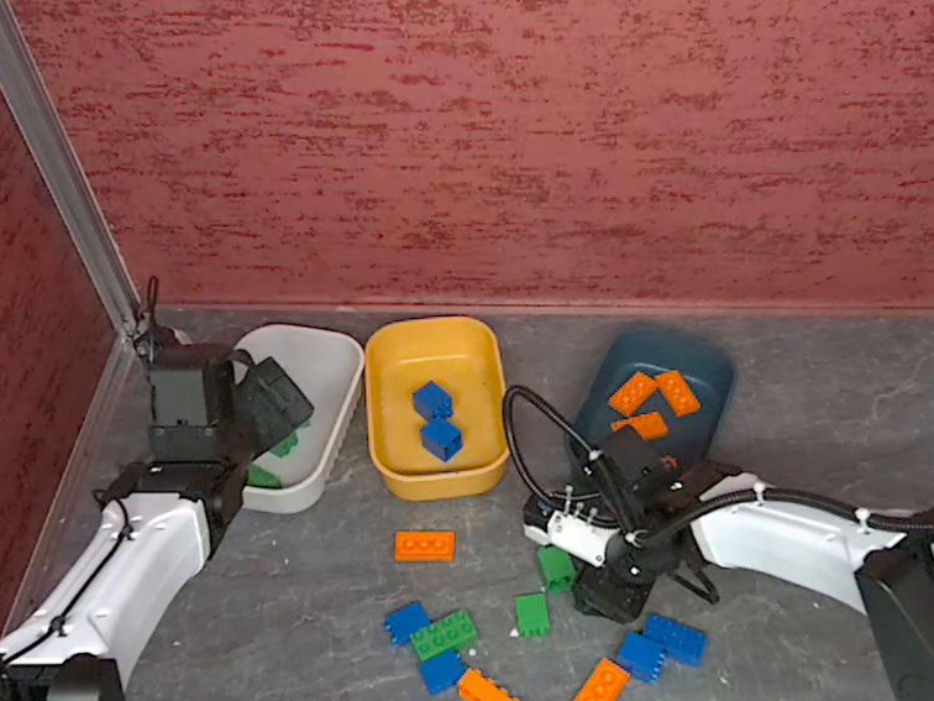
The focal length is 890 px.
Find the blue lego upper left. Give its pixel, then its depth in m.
(433, 401), 1.117 m
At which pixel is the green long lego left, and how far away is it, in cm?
(454, 633), 92.2 cm
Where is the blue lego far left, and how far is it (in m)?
(410, 618), 0.947 m
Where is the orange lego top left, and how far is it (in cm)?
(408, 545), 99.6 cm
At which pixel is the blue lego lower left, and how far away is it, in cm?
(441, 673), 90.8 cm
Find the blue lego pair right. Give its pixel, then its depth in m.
(643, 654), 0.909 m
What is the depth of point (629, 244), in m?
1.181
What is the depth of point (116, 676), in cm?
46.1
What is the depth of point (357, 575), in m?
0.984
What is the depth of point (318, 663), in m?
0.918
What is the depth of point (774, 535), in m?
0.632
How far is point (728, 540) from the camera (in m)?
0.676
